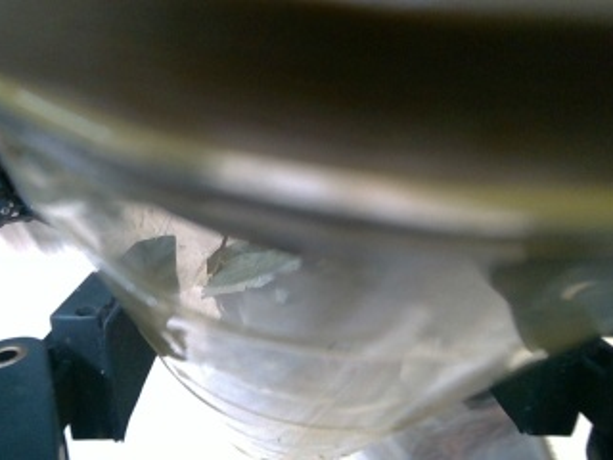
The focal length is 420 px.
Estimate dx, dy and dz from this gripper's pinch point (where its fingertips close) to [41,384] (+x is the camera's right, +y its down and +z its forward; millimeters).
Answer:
(-34, 15, -59)

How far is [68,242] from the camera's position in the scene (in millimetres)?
337

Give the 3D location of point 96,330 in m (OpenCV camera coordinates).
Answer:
(-0.034, 0.016, 0.065)

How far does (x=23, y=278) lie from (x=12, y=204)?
6.4 centimetres

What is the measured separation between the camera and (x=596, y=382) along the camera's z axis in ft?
0.232

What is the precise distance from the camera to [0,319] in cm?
29.5

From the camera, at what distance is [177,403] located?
27.2 cm

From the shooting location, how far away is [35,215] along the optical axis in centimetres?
31.2

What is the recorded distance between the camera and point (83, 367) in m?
0.066

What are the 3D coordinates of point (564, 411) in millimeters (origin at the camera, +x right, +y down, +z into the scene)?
(44, 31, 76)

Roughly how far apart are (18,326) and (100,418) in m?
0.291

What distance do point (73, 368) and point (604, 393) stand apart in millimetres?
85

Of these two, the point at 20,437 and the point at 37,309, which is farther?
the point at 37,309

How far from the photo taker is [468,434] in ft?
0.919

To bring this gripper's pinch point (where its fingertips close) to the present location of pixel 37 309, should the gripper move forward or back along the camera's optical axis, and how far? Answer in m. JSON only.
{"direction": "forward", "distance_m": 0.189}

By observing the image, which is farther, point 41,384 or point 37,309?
point 37,309

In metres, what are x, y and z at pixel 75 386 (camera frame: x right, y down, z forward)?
(-0.039, 0.026, 0.066)

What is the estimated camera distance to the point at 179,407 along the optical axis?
0.889 feet

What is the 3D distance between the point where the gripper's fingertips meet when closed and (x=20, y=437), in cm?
7.6

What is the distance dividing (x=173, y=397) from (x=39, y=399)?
24.7cm

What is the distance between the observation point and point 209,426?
26.6 centimetres
